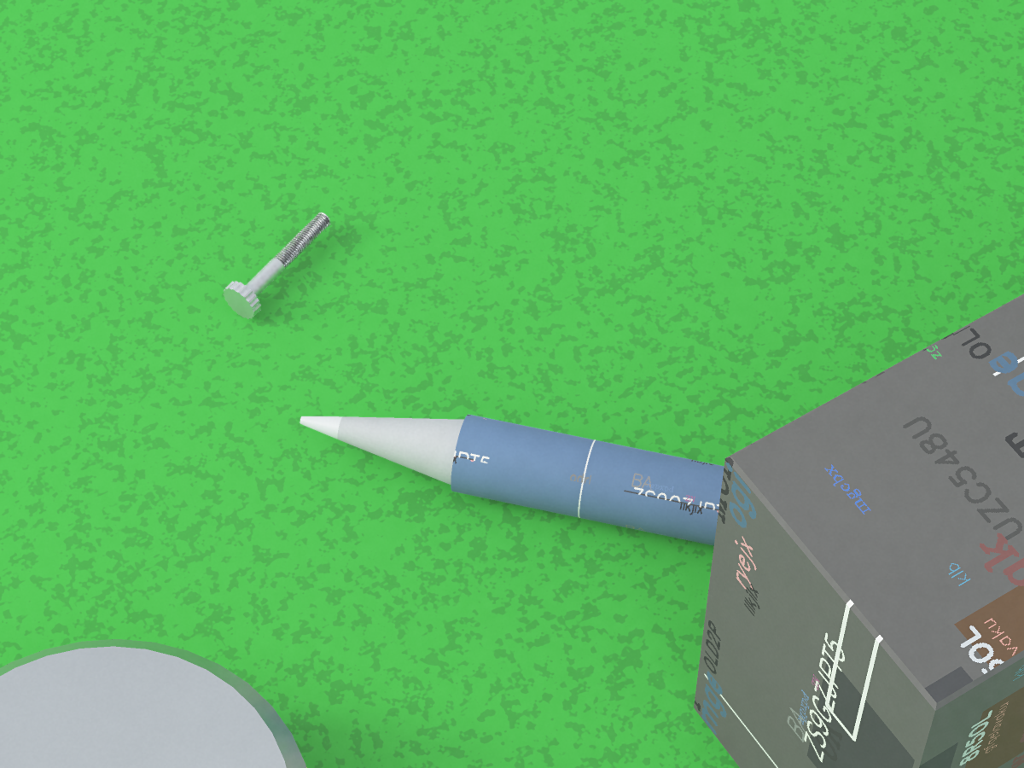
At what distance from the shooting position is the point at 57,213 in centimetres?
62.8

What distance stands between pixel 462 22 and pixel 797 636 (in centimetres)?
24.3

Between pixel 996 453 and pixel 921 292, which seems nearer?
pixel 996 453

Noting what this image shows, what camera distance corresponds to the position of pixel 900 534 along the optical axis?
1.509 feet

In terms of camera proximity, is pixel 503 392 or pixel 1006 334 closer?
pixel 1006 334

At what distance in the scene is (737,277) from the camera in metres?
0.617

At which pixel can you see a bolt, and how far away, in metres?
(250, 292), 0.603 metres

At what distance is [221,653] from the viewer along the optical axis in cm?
55.7

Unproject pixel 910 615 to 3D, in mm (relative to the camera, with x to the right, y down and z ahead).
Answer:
(70, 41, 450)

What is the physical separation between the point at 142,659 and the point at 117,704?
0.011m

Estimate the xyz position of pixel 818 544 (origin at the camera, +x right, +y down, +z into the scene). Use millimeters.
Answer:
(55, 29, 459)

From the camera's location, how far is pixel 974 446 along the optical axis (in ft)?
1.545

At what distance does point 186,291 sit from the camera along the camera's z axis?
2.015 ft

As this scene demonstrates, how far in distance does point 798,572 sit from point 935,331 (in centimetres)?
15.8

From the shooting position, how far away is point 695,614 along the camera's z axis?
22.15 inches

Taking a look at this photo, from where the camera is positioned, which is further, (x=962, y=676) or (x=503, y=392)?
(x=503, y=392)

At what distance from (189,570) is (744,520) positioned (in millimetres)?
149

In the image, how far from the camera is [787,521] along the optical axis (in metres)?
0.461
